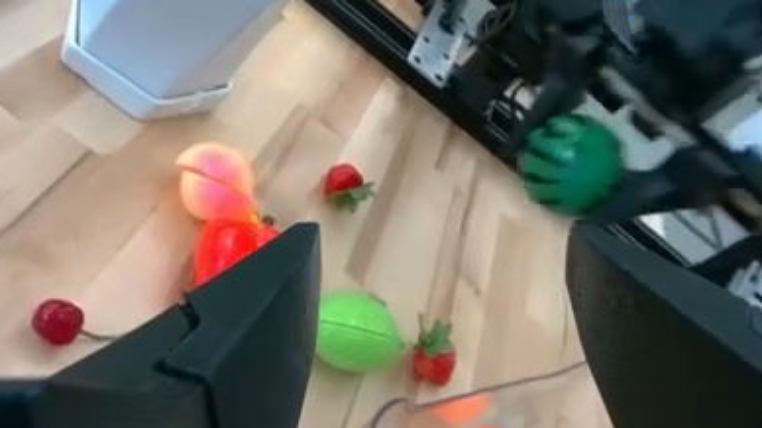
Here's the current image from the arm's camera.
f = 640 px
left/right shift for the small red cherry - 17.5 centimeters left
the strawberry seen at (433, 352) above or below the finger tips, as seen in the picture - below
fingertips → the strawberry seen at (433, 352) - 36.8 centimeters
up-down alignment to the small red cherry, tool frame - 13.6 centimeters down
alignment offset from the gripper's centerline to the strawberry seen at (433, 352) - 2.1 centimeters right, then 24.1 centimeters down
